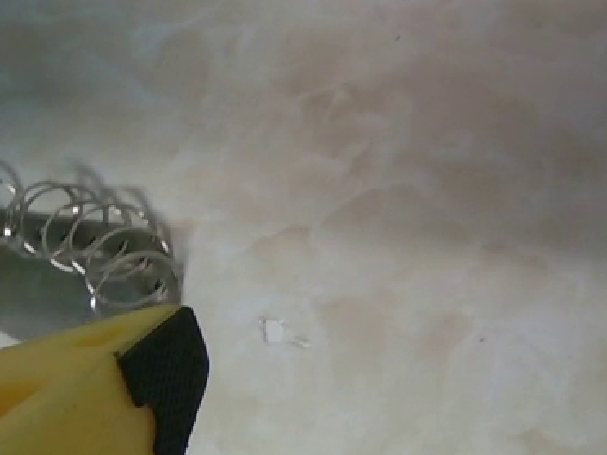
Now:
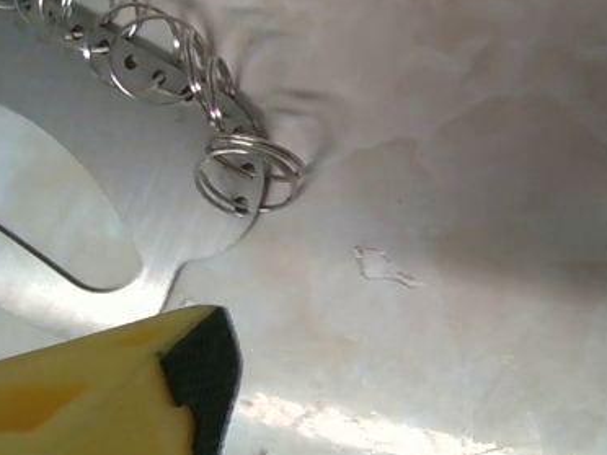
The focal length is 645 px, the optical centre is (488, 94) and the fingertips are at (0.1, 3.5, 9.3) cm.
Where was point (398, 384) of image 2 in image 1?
[294, 432]
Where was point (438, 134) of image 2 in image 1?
[325, 221]
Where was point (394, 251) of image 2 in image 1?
[291, 319]
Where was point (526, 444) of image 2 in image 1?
out of view
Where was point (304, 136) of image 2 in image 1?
[219, 230]
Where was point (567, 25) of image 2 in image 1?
[423, 132]
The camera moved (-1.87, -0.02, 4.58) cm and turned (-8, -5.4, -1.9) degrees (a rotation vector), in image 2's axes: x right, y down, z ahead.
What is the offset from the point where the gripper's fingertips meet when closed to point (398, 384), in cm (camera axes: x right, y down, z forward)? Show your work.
Match in image 1: (294, 432)
Lens distortion: small
Without the rotation = (294, 432) rotated by (8, 5.4, 1.9) degrees = (359, 313)
Parallax in y = 313 - 384 = -71 px
Pixels from centre = 313 - 94 = 219 px
Depth = (focal length * move down - pixels from centre * move ahead) / parallax = (645 * (-0.02) - 219 * 4.58) / (-71) = (-12.9 - 1003.02) / (-71) = -1015.92 / (-71) = 14.3 cm
Right of the camera = (x - centre x) * depth / focal length = (398 - 488) * 14.3 / 645 = -2.0 cm
Down from the camera = (y - centre y) * depth / focal length = (384 - 94) * 14.3 / 645 = 6.4 cm
From the fingertips = (right, down, depth) - fingertips = (-2.0, 6.4, 14.3) - (0.1, 3.5, 9.3) = (-2.1, 2.9, 5.0) cm
Between the fingers? no
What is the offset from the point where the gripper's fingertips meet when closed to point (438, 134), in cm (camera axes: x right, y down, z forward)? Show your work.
Match in image 1: (325, 221)
Lens distortion: small
Without the rotation = (325, 221) rotated by (8, 5.4, 1.9) degrees = (388, 124)
Parallax in x = 388 - 438 = -50 px
Pixels from centre = 388 - 488 = -100 px
Depth = (focal length * move right - pixels from centre * move ahead) / parallax = (645 * (-1.87) - (-100) * 4.58) / (-50) = (-1206.15 - (-458)) / (-50) = -748.15 / (-50) = 15.0 cm
Right of the camera = (x - centre x) * depth / focal length = (438 - 488) * 15.0 / 645 = -1.2 cm
Down from the camera = (y - centre y) * depth / focal length = (134 - 94) * 15.0 / 645 = 0.9 cm
From the fingertips = (right, down, depth) - fingertips = (-1.2, 0.9, 15.0) - (0.1, 3.5, 9.3) = (-1.3, -2.6, 5.7) cm
Between the fingers? no
